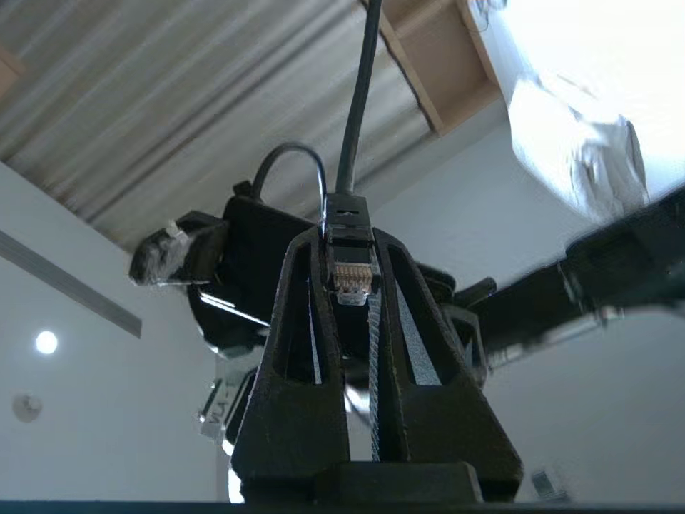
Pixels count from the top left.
Operator: Could you check which is nearer to the camera, the point at column 681, row 347 or the point at column 667, row 111?
Robot: the point at column 667, row 111
Operator: If I'm looking through this camera, how far away is the point at column 672, row 90? No need to be exact. Write numbers in words.
Robot: one hundred thirteen centimetres
Operator: What is the range offset of the point at column 494, row 101 behind the point at column 3, row 328? No need to be exact. Write numbers in words.
Robot: thirty-eight centimetres
Operator: Guess how far the point at column 675, row 479 is from the lens. No need to be exact. Write numbers in words.
Robot: one hundred twenty-eight centimetres
Operator: please estimate depth for the point at column 11, row 447
No need to be exact. Write numbers in words.
Robot: one hundred forty-six centimetres
Operator: Checking: how far is the point at column 681, row 347 from the point at column 3, row 328? No need to be exact. Write numbers in words.
Robot: two hundred thirty-one centimetres
Operator: Distance between the point at column 11, row 447 and the point at column 667, row 111 please
No need to be exact. Write numbers in words.
Robot: two hundred eighteen centimetres
Operator: For the log: distance between the point at column 672, row 90 and the point at column 675, row 479? No need to be exact. Write numbers in words.
Robot: one hundred centimetres
